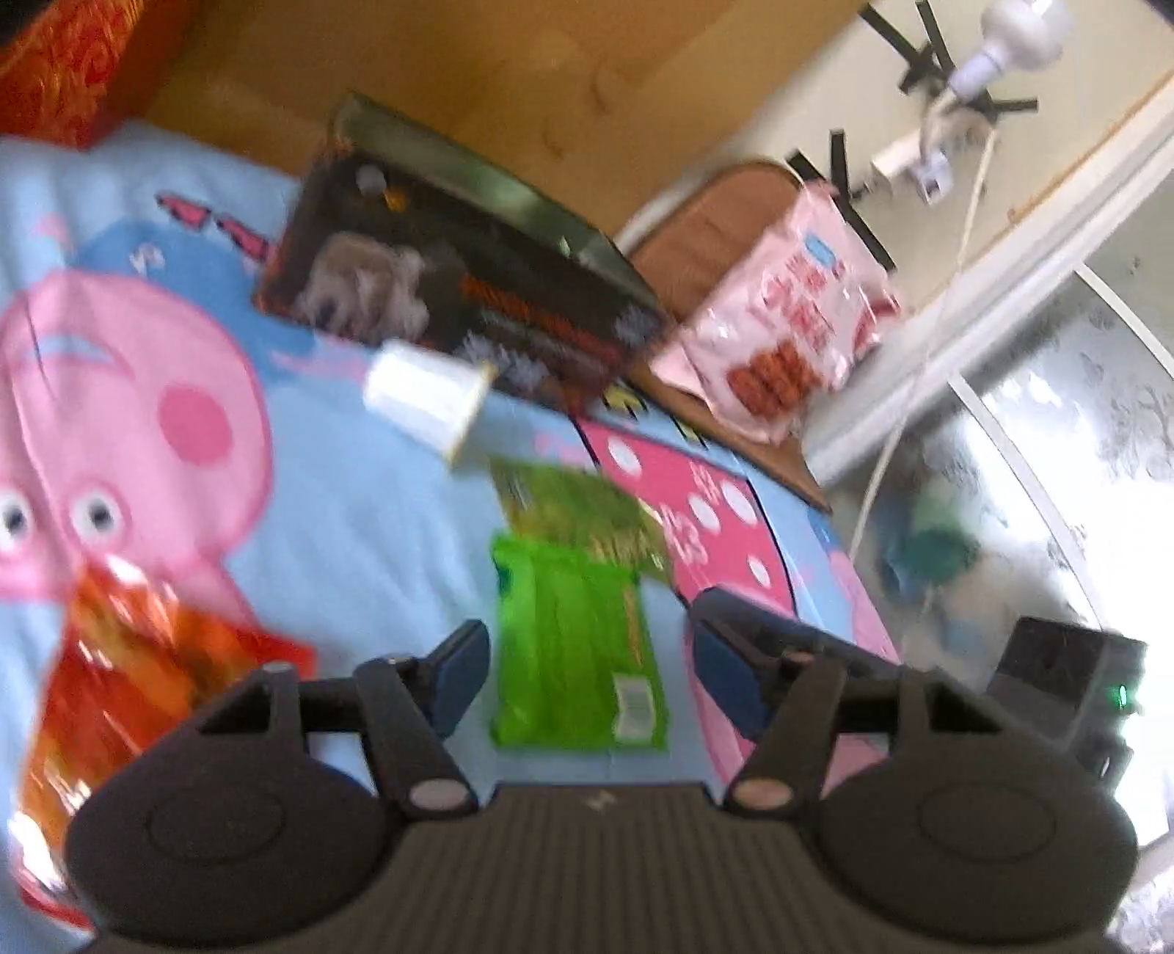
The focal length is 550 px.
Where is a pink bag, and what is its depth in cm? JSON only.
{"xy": [777, 323], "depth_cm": 44.9}
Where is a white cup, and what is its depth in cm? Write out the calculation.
Location: (425, 400)
Opposite edges: (402, 431), (440, 355)
Span in the image = sqrt((440 - 402)^2 + (431 - 355)^2) = 85 px
Real span ≈ 3.3 cm
Depth = focal length * real span / span in the image = 550 * 3.3 / 85 = 21.4 cm
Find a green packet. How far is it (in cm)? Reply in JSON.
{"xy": [577, 646], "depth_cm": 18.5}
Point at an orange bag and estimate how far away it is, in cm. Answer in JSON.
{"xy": [147, 660], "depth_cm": 9.0}
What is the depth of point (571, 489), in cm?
25.6
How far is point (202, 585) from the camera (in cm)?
12.1
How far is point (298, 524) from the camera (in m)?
0.156
